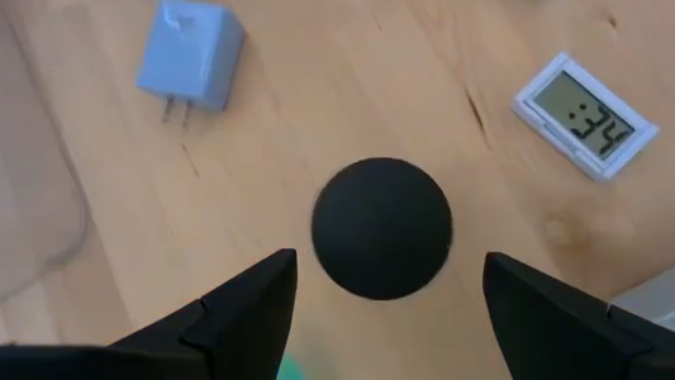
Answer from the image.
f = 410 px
How much do I need to move up or down, in my own frame, to center the gripper on the black-capped sand timer @ column 381, row 229, in mm?
up 16 millimeters
Measure the sideways offset of the black-capped sand timer @ column 381, row 229 from the jaws. [mm]
left 3 millimeters
